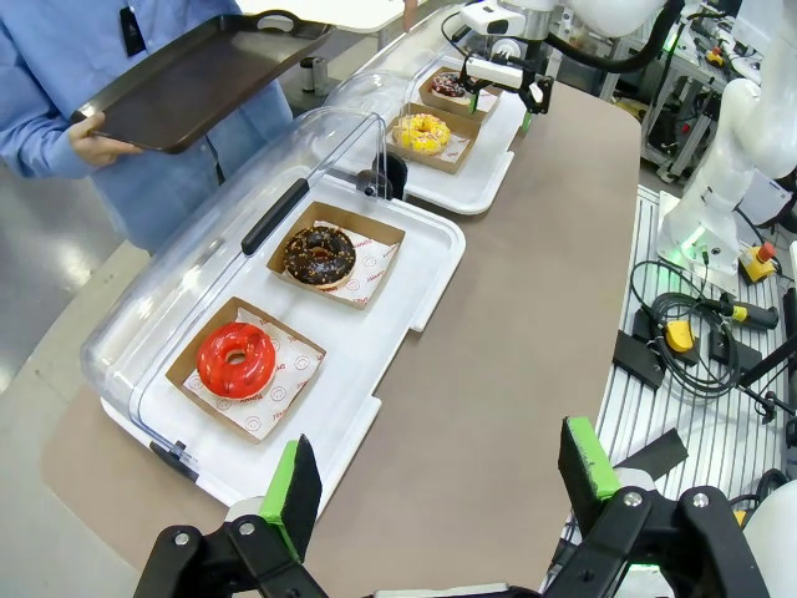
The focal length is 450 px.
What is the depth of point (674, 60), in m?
1.635
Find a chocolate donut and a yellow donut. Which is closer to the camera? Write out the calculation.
Chocolate donut: at (319, 254), depth ≈ 57.3 cm
Yellow donut: at (425, 133), depth ≈ 71.9 cm
Compare the depths: 57.3 < 71.9
Answer: chocolate donut
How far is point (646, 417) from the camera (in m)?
0.665
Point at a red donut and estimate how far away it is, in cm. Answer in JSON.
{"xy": [237, 360], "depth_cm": 49.1}
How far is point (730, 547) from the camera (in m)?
0.066
